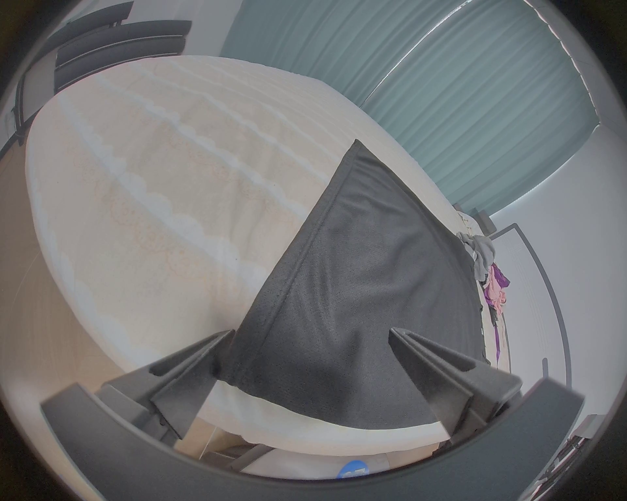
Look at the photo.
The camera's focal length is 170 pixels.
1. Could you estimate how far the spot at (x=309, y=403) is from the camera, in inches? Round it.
Looks like 3 in.
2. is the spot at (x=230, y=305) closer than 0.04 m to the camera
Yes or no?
no
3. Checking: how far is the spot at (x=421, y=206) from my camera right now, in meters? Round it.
0.37 m from the camera.
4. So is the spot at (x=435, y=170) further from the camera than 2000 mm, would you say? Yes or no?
no
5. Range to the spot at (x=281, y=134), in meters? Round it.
0.20 m from the camera.
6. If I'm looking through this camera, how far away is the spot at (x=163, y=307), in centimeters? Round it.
Maybe 7 cm.
